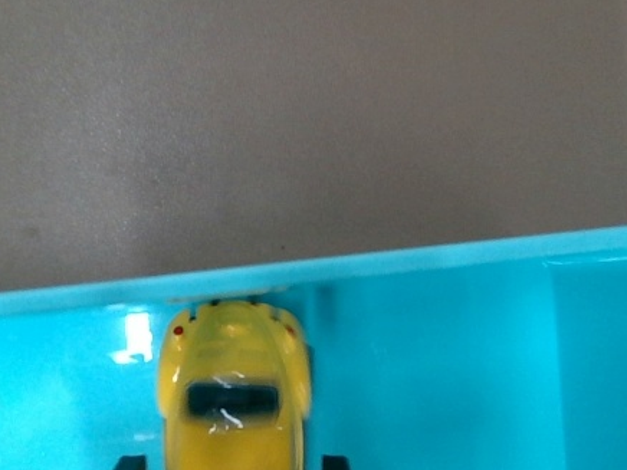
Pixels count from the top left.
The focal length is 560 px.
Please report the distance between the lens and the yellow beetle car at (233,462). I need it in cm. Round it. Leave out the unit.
13
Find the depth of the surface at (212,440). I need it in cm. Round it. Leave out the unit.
13
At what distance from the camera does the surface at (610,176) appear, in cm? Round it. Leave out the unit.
23
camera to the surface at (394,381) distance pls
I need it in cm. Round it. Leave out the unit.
21
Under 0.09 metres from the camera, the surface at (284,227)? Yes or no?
No.
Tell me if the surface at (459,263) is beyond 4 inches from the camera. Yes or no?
Yes.
